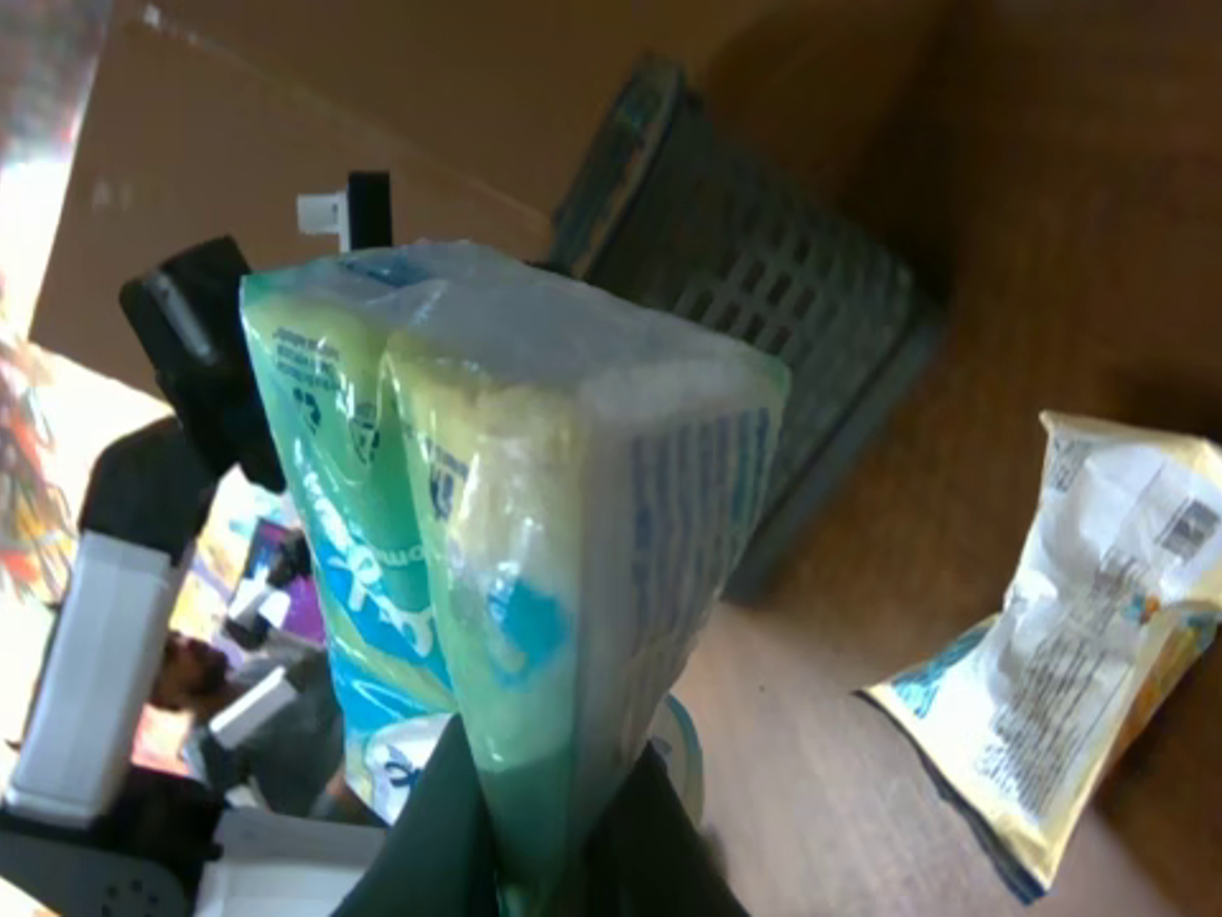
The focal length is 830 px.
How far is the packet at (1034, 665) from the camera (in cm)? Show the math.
Actual span ≈ 19.9 cm
Edges: (943, 787), (1203, 441)
Apparent span = √((1203 - 943)² + (787 - 441)²) = 433 px
Distance from the camera = focal length × actual span / apparent span = 830 × 19.9 / 433 = 38.1 cm
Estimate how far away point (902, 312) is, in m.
0.627
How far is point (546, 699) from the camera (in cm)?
6.8
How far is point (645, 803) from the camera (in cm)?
7.1
